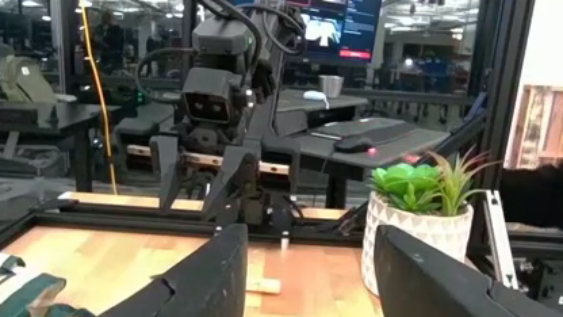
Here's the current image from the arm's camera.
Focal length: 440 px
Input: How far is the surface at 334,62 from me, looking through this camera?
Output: 145.0 cm
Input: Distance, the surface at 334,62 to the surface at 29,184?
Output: 272.2 cm
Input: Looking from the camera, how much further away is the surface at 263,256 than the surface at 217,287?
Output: 58.7 cm
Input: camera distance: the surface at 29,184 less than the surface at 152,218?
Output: no
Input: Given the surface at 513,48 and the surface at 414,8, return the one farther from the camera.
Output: the surface at 414,8
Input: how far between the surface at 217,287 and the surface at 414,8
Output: 375.2 cm
